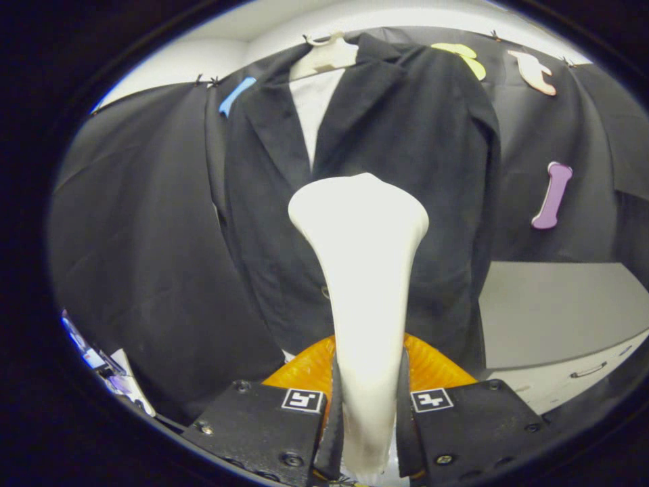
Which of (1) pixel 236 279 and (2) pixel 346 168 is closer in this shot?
(2) pixel 346 168

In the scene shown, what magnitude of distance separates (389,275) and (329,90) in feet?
0.922

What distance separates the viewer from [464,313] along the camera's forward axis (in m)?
0.269

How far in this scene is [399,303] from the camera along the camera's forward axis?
11.1 cm

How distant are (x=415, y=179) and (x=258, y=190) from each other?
207 millimetres

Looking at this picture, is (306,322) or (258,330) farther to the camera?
(258,330)

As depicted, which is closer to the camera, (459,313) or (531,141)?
(459,313)

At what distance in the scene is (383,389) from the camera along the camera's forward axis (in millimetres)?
85

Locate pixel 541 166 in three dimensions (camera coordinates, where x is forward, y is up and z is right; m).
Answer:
(0.401, 0.316, 0.699)

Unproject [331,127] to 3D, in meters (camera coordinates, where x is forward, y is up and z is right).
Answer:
(0.214, 0.149, 0.001)

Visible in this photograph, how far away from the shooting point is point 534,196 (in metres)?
0.458

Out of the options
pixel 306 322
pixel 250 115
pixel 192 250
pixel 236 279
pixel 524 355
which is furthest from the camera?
pixel 236 279

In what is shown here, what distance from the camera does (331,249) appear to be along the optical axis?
12.7cm

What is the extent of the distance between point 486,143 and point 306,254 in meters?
0.279

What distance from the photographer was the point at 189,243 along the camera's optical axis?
30.21 inches

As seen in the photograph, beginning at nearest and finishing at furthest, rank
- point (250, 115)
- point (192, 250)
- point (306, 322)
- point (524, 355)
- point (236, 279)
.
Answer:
point (524, 355) → point (250, 115) → point (306, 322) → point (192, 250) → point (236, 279)

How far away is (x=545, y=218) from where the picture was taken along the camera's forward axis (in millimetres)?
464

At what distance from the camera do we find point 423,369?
82 mm

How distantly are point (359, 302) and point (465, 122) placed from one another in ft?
0.817

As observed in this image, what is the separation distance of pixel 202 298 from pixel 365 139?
3.096ft

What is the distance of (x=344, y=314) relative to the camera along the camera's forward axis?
112mm

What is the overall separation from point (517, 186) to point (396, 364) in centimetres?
75.4

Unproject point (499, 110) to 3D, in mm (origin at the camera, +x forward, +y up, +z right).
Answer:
(399, 524, 528)
